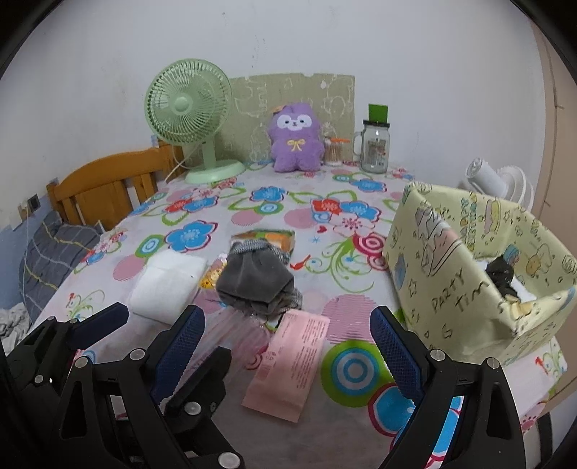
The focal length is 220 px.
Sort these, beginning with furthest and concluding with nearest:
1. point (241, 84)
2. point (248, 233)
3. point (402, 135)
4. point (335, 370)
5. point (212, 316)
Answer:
1. point (402, 135)
2. point (241, 84)
3. point (248, 233)
4. point (212, 316)
5. point (335, 370)

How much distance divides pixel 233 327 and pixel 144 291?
99mm

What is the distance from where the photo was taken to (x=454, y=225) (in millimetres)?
186

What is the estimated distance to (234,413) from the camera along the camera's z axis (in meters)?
0.12

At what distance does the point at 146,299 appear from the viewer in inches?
7.04

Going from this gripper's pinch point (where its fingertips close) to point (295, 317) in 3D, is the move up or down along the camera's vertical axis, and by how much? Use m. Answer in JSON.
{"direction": "down", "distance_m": 0.022}

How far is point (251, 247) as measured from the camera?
0.17 meters

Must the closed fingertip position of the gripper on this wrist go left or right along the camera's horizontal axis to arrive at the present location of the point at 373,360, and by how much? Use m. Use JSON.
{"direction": "right", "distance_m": 0.067}

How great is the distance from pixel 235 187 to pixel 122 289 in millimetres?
333

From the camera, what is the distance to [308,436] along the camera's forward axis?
10.4 centimetres

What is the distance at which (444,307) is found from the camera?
106 mm

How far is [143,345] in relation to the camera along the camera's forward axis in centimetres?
15.9

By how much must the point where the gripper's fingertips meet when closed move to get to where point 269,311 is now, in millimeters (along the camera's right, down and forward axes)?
(-14, 12, 33)

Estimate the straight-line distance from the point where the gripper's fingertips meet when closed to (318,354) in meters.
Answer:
0.05

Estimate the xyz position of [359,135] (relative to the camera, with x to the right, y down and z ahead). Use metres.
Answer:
(0.226, -0.349, 0.605)

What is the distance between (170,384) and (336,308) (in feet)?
0.51

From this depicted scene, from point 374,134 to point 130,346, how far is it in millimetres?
618

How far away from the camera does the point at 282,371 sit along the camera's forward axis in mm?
139

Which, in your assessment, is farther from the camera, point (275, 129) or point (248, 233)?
point (275, 129)

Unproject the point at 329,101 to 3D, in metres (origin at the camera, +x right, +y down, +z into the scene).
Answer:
(0.129, -0.436, 0.552)

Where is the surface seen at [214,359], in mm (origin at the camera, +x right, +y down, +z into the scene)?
(-37, 57, 99)

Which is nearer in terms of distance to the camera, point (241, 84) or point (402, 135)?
point (241, 84)

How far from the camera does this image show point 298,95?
0.55 m

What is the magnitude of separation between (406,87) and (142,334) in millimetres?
845

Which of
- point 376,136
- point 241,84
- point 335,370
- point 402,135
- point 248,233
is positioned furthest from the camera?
point 402,135

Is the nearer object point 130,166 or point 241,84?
point 241,84

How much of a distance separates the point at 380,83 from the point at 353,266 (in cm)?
61.7
